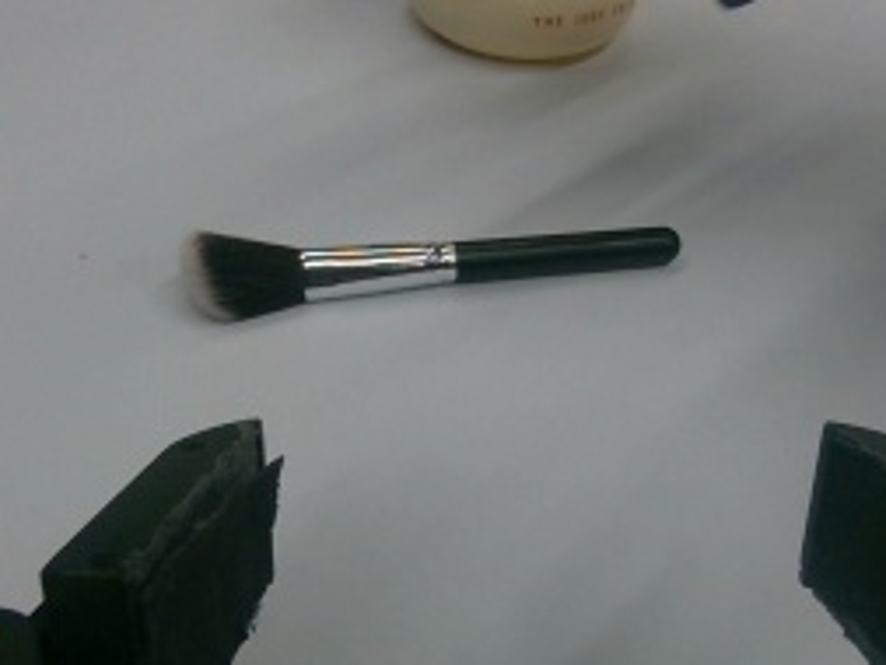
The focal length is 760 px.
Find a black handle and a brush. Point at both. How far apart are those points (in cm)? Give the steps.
Black handle: pixel (551, 253), depth ≈ 23.7 cm
Brush: pixel (253, 278), depth ≈ 21.7 cm
Gap in the image plane ≈ 8.8 cm
Depth gap = 23.7 − 21.7 = 2.0 cm
Straight-line distance = √(gap in the image plane² + depth gap²) = √(8.8² + 2.0²) = 9.0 cm
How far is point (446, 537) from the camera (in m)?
0.18
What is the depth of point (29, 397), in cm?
20.1
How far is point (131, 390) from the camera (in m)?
0.20
